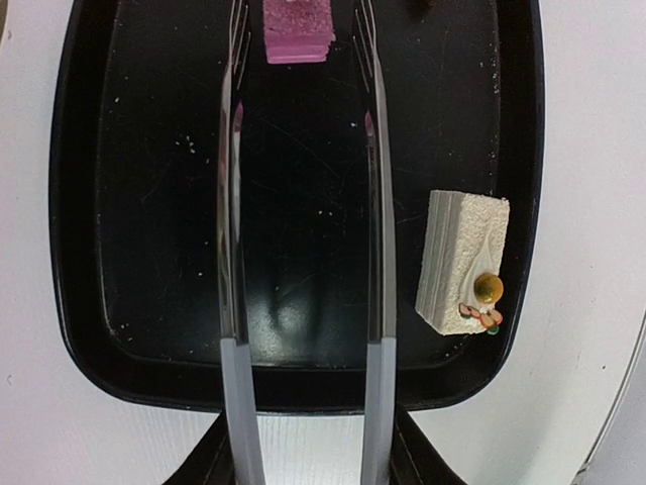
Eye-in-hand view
Would shoving the black tray @ <152, 202> rightward bring it closer to the middle of the picture?
=> yes
If the white cake @ <462, 266> and the pink cake @ <298, 28> swapped places, which one would move rightward in the picture, the pink cake @ <298, 28> or the white cake @ <462, 266>?
=> the pink cake
Sweeping the pink cake @ <298, 28> away from the white cake @ <462, 266> means moving it which way in the image, left or right?
=> left
